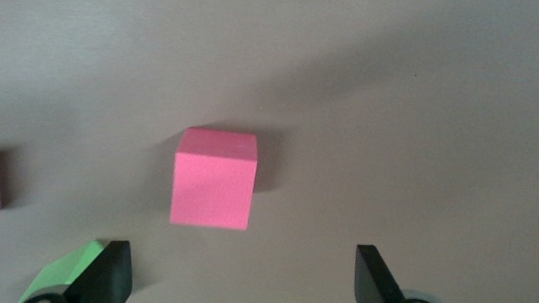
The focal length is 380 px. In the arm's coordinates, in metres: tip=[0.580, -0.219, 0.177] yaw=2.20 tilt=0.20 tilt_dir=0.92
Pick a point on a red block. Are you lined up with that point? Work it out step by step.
Red block: pixel (213, 177)
Spot straight below the gripper: (243, 150)
Error right in the image ≈ -0.023 m
Error up in the image ≈ -0.017 m
Image right, in the arm's axes = (cos(yaw), sin(yaw)) = (cos(2.20), sin(2.20)) = (-0.589, 0.808)
Image up, in the arm's axes = (-sin(yaw), cos(yaw)) = (-0.808, -0.589)
Move = error right · image right + error up · image up = -0.023 · (-0.589, 0.808) + (-0.017) · (-0.808, -0.589) = (0.027, -0.009) m
New position = tip + move = (0.580, -0.219) + (0.027, -0.009) = (0.607, -0.228) m
Distance to move = √(0.027² + (-0.009)²) = 0.028 m
Lined up (within 0.02 m)? 0.028 ≥ 0.02, so no
